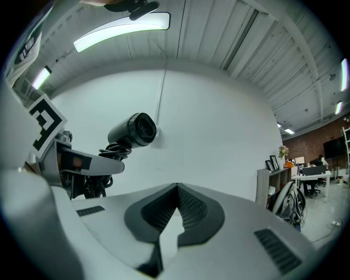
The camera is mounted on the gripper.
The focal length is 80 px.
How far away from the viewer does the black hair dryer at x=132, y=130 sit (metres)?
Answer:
The black hair dryer at x=132, y=130 sits about 0.134 m away.
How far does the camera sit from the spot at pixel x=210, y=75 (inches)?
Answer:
Maybe 34.6 in.
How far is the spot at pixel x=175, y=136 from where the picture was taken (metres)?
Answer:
Somewhere near 0.605 m.
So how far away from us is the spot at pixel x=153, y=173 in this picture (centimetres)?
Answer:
The depth is 52.2 cm.
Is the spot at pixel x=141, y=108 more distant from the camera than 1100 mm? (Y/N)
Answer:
N
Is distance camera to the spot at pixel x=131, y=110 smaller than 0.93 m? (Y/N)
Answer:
Y
